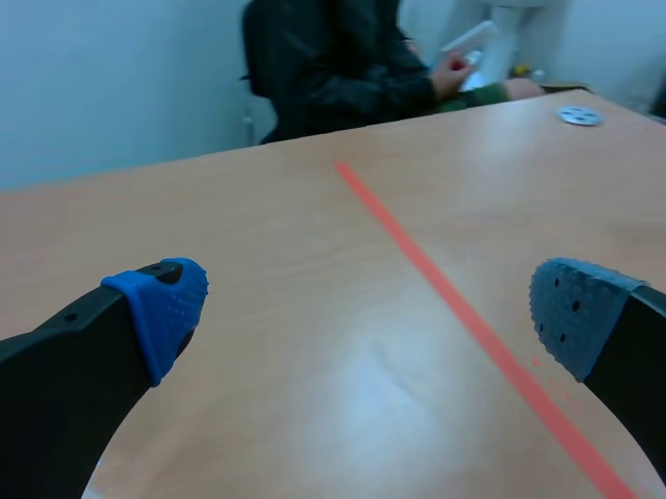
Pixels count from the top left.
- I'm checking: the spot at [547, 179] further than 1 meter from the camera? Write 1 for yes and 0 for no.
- 0
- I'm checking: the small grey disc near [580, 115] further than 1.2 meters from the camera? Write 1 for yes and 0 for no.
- 0
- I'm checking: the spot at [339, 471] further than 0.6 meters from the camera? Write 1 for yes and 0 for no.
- 0
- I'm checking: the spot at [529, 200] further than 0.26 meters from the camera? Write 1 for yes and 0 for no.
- 1
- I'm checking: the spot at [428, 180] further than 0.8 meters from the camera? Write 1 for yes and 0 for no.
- 0
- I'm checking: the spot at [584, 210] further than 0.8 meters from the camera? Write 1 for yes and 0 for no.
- 0
